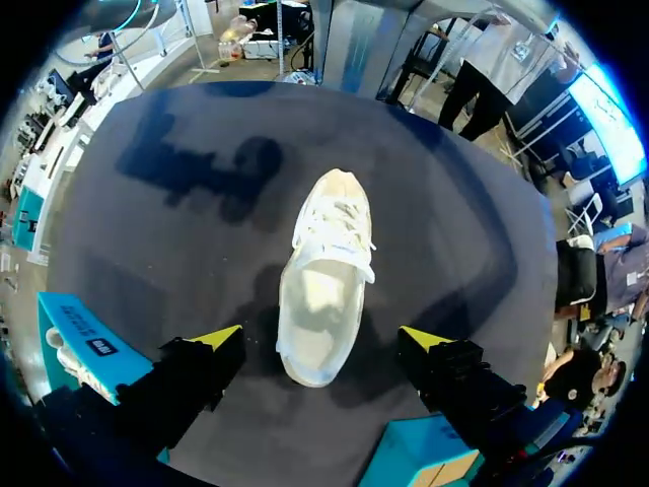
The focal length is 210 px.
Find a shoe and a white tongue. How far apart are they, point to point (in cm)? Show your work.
Shoe: pixel (320, 254), depth ≈ 16.0 cm
White tongue: pixel (341, 253), depth ≈ 16.4 cm
Difference in the image plane ≈ 1.6 cm
Depth difference = 16.4 − 16.0 = 0.4 cm
Straight-line distance = √(difference in the image plane² + depth difference²) = √(1.6² + 0.4²) = 1.6 cm
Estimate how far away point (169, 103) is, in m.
0.362
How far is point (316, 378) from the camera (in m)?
0.181
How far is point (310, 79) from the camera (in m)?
0.874
